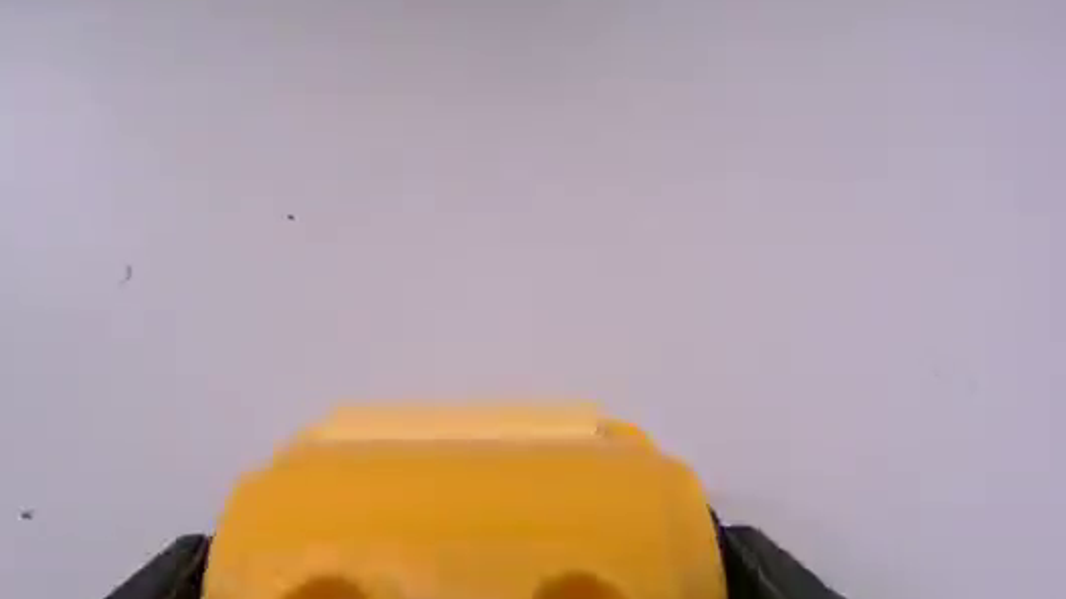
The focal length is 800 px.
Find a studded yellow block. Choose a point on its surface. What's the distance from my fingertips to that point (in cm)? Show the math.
Where the fingertips would meet: at (475, 577), depth ≈ 9.5 cm
Studded yellow block: at (441, 585), depth ≈ 7.2 cm
Ahead = object depth - fingertip depth = 7.2 - 9.5 = -2.3 cm
Right of the fingertips ≈ -0.3 cm
Down from the fingertips ≈ -0.8 cm
Total distance = √(ahead² + right² + down²) = √((-2.3)² + (-0.3)² + (-0.8)²) = 2.5 cm
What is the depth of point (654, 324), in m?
0.14
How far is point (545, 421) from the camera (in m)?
0.13
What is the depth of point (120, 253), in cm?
15.7
